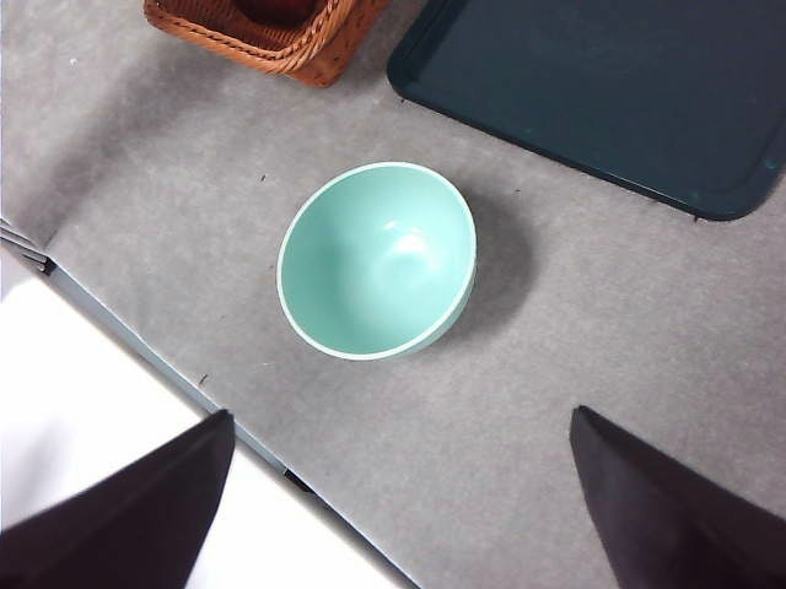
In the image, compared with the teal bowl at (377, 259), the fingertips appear lower.
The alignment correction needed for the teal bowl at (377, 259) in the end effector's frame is 1.7 cm left and 4.0 cm down.
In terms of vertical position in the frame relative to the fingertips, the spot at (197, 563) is further down.
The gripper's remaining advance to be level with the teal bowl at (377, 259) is 24.6 cm.
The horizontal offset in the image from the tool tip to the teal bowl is 1.7 cm left.
